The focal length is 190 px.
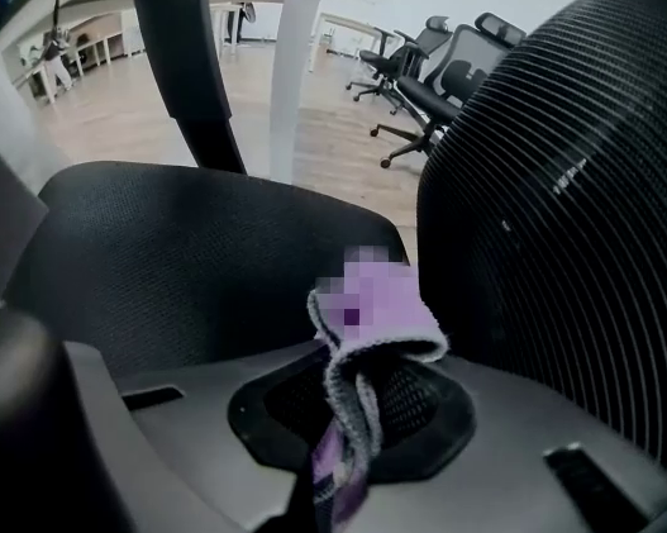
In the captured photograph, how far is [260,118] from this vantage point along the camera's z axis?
979 mm

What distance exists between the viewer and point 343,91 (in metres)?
1.485

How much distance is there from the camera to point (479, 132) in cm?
6.4

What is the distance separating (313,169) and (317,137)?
318mm

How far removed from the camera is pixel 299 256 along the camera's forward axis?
0.128 m

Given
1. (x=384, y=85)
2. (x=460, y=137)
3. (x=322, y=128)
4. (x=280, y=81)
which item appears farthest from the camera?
(x=384, y=85)

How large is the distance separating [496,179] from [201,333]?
0.168 metres

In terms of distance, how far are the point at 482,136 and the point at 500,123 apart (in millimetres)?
11

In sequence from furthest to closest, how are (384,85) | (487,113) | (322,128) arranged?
1. (384,85)
2. (322,128)
3. (487,113)

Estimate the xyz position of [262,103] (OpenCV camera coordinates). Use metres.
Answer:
(-0.550, -1.143, 1.080)

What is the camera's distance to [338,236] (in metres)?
0.142

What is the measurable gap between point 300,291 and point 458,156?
12.4 centimetres

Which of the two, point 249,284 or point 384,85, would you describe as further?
point 384,85

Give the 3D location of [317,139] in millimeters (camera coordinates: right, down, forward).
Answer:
(-113, -726, 980)

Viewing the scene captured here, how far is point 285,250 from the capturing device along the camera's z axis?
0.127 metres

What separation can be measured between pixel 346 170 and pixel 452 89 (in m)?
0.940

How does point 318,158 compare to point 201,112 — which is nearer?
point 201,112

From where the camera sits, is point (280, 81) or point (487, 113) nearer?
point (487, 113)

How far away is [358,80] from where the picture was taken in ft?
5.729

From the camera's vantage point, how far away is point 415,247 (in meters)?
0.774

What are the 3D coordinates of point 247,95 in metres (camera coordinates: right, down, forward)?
(-0.710, -1.271, 1.105)

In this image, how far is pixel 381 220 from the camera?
0.161m

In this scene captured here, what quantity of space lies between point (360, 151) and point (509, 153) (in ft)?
3.795
